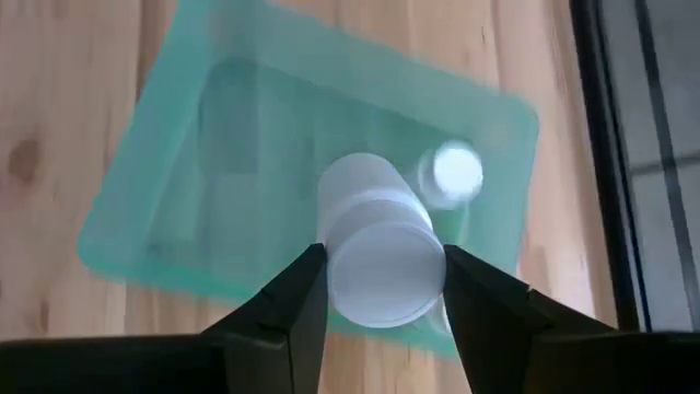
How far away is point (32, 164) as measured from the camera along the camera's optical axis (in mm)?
233

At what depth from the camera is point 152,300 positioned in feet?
0.779

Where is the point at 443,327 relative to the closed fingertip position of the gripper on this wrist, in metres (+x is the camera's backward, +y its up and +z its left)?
(-0.117, -0.063, -0.046)

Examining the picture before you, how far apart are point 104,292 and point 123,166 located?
0.084 metres

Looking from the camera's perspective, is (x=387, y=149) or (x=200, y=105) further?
(x=387, y=149)

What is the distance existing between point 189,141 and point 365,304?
210 millimetres

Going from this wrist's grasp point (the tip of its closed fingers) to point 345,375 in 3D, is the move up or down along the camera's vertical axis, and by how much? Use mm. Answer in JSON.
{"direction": "down", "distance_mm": 109}

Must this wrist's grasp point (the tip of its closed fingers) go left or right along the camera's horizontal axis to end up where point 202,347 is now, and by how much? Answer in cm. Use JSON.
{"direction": "left", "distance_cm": 2.6}

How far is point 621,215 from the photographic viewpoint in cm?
31.8

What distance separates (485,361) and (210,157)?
0.233 m

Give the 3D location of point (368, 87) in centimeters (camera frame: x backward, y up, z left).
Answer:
(-29.2, 9.2, -1.1)

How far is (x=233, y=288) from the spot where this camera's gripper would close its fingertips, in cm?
17.5

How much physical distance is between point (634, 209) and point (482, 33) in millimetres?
212

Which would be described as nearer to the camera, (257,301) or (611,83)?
(257,301)

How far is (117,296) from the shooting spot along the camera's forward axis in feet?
0.765

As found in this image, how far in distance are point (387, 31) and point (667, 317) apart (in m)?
0.350

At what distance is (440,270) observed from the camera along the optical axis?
0.098 metres

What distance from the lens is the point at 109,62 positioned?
0.828 feet

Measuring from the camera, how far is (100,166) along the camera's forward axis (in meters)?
0.242

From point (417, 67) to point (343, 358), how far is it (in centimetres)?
24.1

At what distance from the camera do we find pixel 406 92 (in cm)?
29.9

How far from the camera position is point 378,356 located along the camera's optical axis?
265mm

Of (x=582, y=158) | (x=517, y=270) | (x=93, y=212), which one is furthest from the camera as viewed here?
(x=582, y=158)

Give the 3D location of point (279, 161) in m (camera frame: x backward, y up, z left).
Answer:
(-0.268, 0.028, 0.056)

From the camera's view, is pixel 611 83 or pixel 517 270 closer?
pixel 517 270

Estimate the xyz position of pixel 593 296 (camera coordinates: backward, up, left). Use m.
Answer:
(-0.313, -0.085, -0.210)

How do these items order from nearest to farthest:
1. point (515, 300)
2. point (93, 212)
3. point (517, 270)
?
point (515, 300), point (93, 212), point (517, 270)
